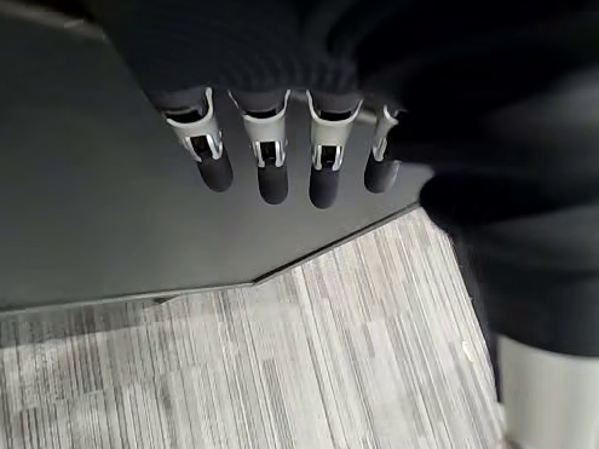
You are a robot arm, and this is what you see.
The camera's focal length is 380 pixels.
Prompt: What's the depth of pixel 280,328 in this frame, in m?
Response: It's 0.773 m away.

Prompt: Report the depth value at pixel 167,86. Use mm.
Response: It's 77 mm away.

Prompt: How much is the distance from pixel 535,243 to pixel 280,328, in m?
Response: 0.745 m

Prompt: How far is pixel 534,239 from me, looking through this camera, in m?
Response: It's about 0.064 m away.

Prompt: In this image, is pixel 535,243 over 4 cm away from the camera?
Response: yes

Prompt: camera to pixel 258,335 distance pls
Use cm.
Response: Approximately 73.8 cm.

